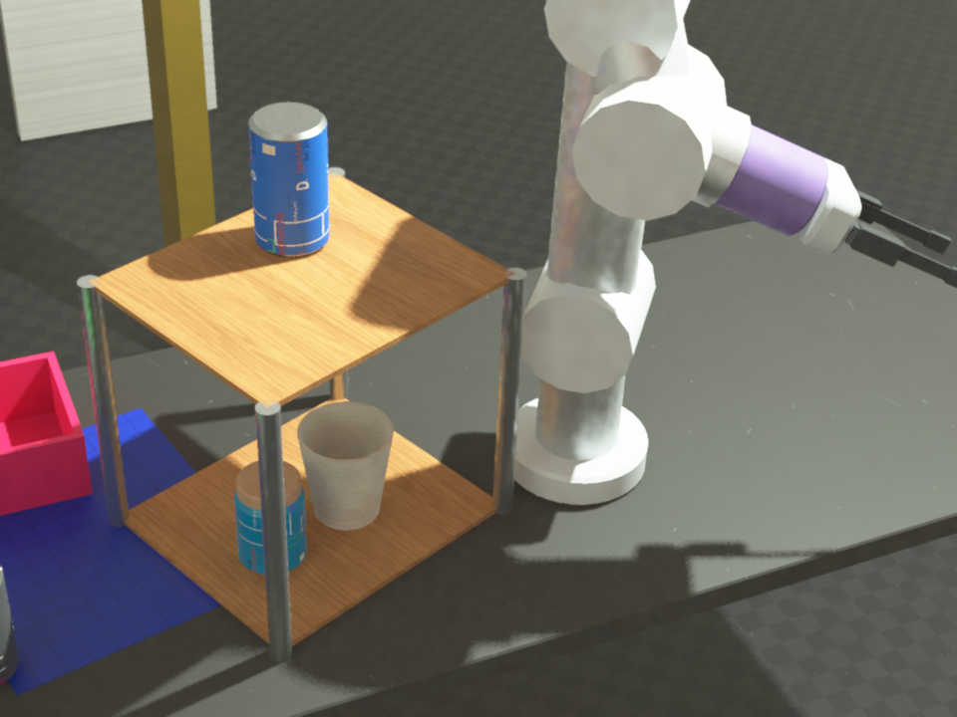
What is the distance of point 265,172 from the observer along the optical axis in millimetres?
1385

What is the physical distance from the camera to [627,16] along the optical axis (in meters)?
1.30

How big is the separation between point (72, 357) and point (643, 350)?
161.9cm

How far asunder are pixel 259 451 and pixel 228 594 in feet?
0.80

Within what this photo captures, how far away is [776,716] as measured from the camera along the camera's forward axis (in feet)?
8.03

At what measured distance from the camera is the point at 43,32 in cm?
365.2

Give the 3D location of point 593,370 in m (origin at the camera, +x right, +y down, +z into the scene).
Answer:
(0.106, 0.011, 1.506)

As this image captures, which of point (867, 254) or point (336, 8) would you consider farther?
point (336, 8)

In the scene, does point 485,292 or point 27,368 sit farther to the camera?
point 27,368

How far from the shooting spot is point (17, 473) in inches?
60.43

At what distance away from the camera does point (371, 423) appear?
1.55m

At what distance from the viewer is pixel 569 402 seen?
155.7 centimetres

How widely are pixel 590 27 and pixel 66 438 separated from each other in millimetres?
629

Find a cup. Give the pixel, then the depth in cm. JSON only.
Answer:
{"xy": [350, 481], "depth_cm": 149.8}

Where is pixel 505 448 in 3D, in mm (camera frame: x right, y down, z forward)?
(26, 84, 1530)

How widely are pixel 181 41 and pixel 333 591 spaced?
4.808ft

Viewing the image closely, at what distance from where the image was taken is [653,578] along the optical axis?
1.52 metres
